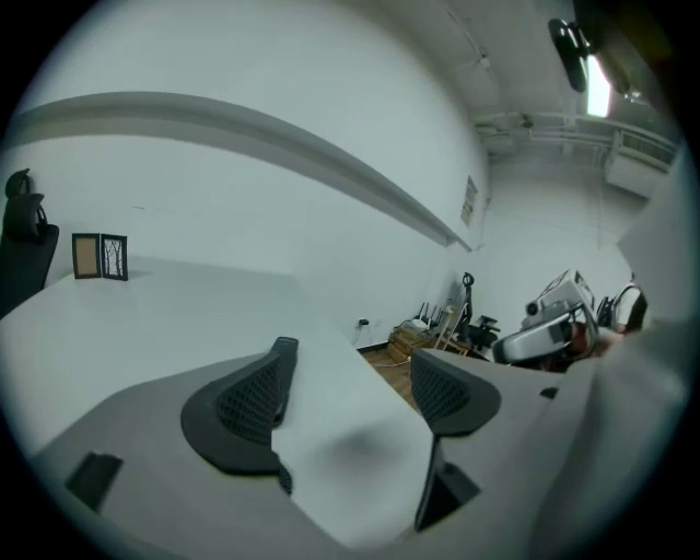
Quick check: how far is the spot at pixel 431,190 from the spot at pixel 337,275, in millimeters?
962

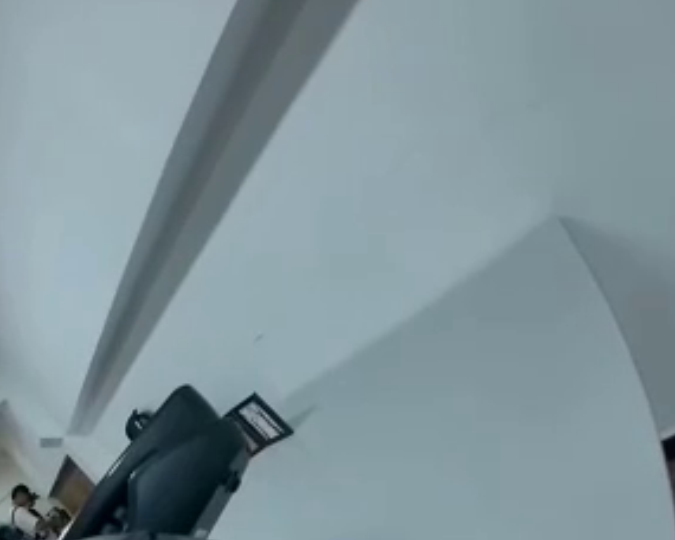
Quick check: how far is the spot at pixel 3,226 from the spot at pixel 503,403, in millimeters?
1820

